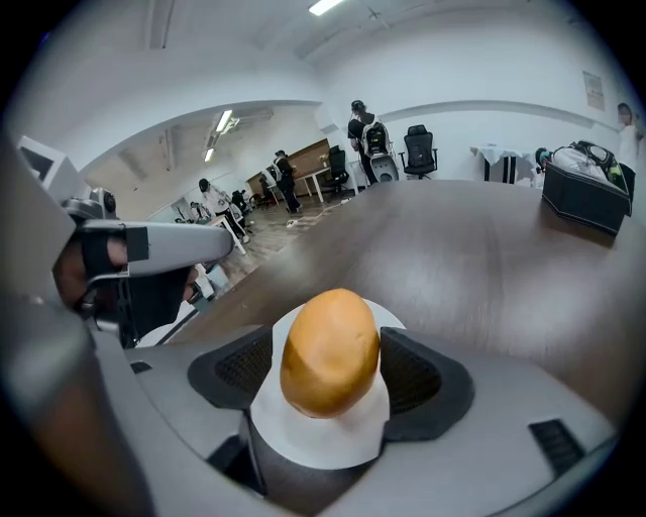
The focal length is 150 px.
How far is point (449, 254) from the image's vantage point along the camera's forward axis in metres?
0.176

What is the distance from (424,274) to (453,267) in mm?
41

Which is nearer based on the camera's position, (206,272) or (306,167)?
(206,272)

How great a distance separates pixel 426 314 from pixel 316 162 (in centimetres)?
457.3

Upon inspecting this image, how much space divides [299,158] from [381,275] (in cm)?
492.5

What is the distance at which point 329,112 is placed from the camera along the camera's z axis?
255.4 centimetres

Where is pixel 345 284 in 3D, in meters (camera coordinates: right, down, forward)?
(0.029, 0.042, 0.203)

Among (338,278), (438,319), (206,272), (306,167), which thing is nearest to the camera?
(438,319)

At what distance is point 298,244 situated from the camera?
349mm

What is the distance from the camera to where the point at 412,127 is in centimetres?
204.3

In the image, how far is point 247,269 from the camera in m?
2.096

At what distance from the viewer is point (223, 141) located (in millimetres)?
4544

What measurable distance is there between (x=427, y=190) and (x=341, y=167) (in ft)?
10.744

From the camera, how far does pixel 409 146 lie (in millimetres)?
2215

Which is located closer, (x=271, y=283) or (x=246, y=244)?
(x=271, y=283)

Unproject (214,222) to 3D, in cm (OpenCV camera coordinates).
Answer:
(-176.4, -49.4, 214.2)

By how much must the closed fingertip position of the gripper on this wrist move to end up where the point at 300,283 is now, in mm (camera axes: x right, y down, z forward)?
(-30, -6, 129)

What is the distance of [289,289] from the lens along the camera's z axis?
0.232m

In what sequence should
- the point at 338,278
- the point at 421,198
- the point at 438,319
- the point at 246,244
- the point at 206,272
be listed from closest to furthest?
the point at 438,319, the point at 338,278, the point at 421,198, the point at 206,272, the point at 246,244

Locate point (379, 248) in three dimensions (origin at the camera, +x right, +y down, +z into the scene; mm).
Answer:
(90, -7, 241)

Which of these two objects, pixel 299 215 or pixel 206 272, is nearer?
pixel 206 272

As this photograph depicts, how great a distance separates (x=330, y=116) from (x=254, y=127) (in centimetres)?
337.9

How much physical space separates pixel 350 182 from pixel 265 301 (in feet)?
12.515

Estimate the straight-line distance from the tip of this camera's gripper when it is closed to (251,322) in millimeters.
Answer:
139

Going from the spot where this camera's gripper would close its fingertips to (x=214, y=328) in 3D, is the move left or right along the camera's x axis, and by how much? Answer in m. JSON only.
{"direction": "left", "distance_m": 0.172}

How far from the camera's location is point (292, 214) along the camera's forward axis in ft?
11.925

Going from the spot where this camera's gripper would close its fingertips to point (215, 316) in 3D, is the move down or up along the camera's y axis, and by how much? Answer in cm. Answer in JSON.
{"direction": "down", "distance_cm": 5.9}
